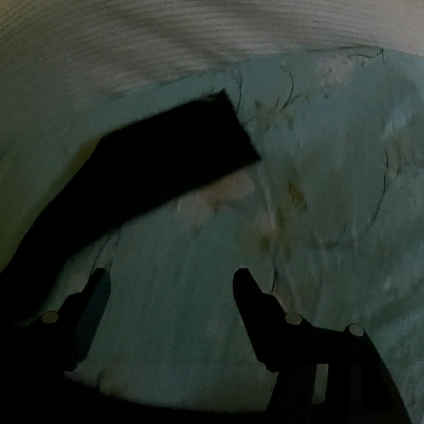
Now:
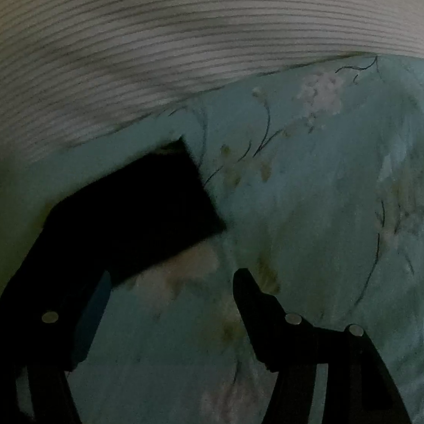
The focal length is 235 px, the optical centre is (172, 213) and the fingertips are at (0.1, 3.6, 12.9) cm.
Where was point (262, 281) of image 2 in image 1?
[291, 201]
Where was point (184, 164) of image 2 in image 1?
[224, 110]
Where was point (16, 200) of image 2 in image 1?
[55, 142]
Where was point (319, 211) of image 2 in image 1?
[335, 153]
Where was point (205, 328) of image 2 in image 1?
[244, 239]
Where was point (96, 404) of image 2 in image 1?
[124, 328]
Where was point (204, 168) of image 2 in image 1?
[241, 115]
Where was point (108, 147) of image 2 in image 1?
[153, 96]
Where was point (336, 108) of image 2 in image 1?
[347, 83]
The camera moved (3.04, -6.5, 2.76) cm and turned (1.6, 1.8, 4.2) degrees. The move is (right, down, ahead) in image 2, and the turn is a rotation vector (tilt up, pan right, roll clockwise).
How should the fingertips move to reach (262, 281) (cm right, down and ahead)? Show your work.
In image 1: (291, 201)
Lens distortion: too large to triangulate
Depth by eye ≈ 16.4 cm
Right of the camera ≈ 6.8 cm
Down from the camera ≈ 5.2 cm
Offset = (right, down, depth) - fingertips = (6.8, 5.2, 16.4) - (0.1, 3.6, 12.9) = (6.7, 1.6, 3.5) cm
Would closing now pinch that exact spot? no
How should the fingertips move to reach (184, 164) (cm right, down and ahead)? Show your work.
In image 1: (224, 110)
Lens distortion: too large to triangulate
Depth by eye ≈ 21.7 cm
Right of the camera = (x - centre x) × depth / focal length = (184 - 172) × 21.7 / 235 = 1.1 cm
Down from the camera = (y - centre y) × depth / focal length = (164 - 213) × 21.7 / 235 = -4.5 cm
Offset = (right, down, depth) - fingertips = (1.1, -4.5, 21.7) - (0.1, 3.6, 12.9) = (1.0, -8.1, 8.8) cm
Would closing now pinch that exact spot? no
